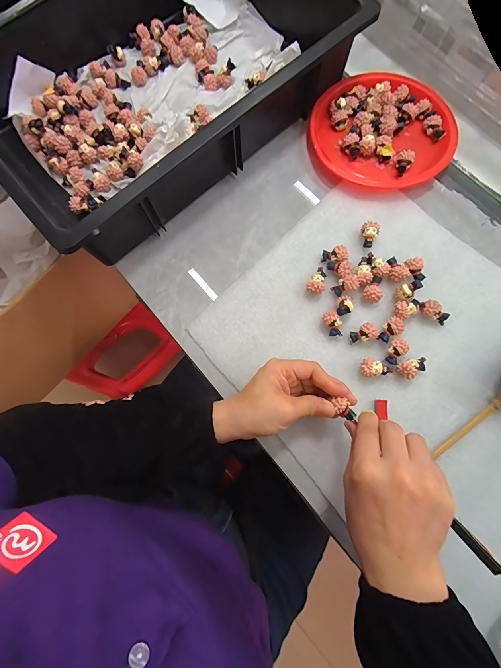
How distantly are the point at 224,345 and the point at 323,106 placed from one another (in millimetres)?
358

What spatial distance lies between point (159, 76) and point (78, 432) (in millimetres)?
495

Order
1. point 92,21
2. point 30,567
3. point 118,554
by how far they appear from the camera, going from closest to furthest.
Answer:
point 30,567 → point 118,554 → point 92,21

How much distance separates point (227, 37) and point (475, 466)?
657mm

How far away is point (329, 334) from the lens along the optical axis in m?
0.351

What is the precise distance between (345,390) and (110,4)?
0.625 metres

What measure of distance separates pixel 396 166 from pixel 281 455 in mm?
388

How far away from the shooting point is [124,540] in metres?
0.225

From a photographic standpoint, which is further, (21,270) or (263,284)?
(21,270)

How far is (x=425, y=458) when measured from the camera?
0.235m

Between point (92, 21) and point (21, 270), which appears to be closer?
point (92, 21)

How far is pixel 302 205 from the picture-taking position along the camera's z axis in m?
0.406

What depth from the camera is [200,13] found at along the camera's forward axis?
1.550ft

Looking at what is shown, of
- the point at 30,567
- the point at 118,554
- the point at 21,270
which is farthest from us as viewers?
the point at 21,270

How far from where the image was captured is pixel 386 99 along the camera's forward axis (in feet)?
1.394

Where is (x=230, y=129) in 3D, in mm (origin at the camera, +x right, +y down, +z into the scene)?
(-21, -217, 331)

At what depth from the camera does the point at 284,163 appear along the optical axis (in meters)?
0.427

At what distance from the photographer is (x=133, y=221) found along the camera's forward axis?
33.9cm

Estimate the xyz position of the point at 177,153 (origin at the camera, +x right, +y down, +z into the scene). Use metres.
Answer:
(-0.075, -0.185, 0.319)

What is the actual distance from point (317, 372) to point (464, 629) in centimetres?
19.5

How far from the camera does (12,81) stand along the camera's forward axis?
41.3 cm

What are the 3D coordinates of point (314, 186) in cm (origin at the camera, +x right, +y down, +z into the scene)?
(8.4, -19.5, 41.3)
